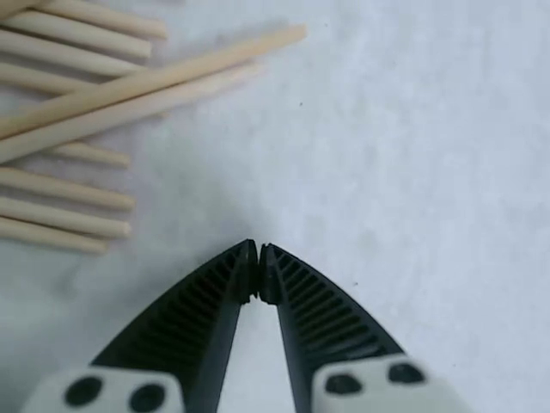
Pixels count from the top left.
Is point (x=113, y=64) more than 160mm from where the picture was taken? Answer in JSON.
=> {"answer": false}
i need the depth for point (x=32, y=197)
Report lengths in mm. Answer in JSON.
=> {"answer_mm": 119}
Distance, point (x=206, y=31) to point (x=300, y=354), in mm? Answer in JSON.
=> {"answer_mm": 106}
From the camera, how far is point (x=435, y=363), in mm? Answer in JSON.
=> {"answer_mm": 163}
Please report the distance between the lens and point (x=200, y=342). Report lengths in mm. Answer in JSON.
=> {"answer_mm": 90}
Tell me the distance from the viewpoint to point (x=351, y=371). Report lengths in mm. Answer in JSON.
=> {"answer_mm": 78}
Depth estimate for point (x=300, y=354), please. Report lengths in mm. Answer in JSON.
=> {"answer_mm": 87}
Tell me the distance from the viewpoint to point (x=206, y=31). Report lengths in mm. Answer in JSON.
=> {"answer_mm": 131}
